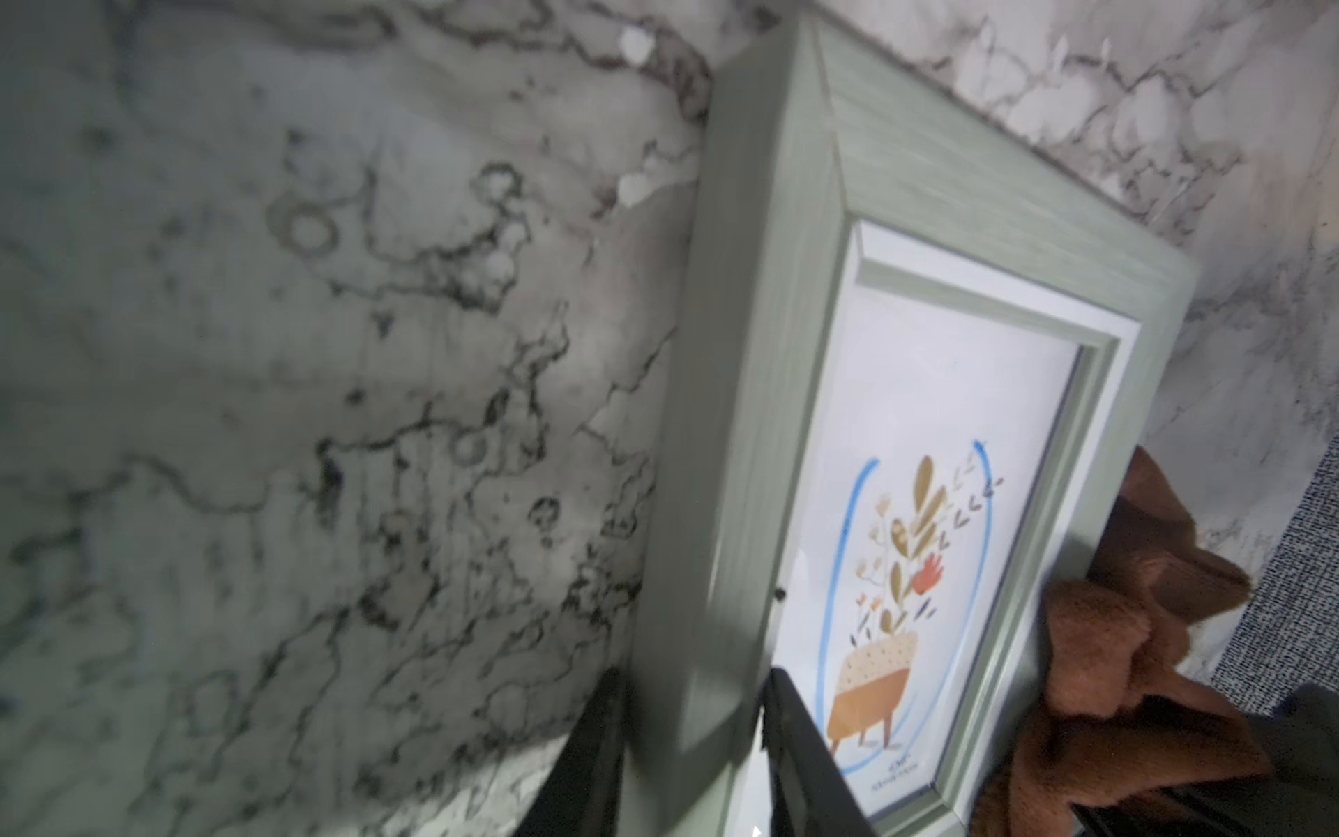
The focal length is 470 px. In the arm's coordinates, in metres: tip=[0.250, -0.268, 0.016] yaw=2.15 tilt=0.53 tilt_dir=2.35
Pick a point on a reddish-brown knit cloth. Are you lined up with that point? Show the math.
Reddish-brown knit cloth: at (1127, 730)
Going straight down, the gripper lands at: (681, 688)
Error right in the image ≈ 0.155 m
Error up in the image ≈ -0.070 m
Image right, in the arm's axes = (cos(yaw), sin(yaw)) = (cos(2.15), sin(2.15)) = (-0.547, 0.837)
Image up, in the arm's axes = (-sin(yaw), cos(yaw)) = (-0.837, -0.547)
Move = error right × image right + error up × image up = 0.155 × (-0.547, 0.837) + (-0.070) × (-0.837, -0.547) = (-0.026, 0.168) m
Target = tip + move = (0.250, -0.268) + (-0.026, 0.168) = (0.224, -0.100) m
Distance to move = √((-0.026)² + 0.168²) = 0.170 m
Lined up (within 0.02 m)? 0.170 ≥ 0.02, so no
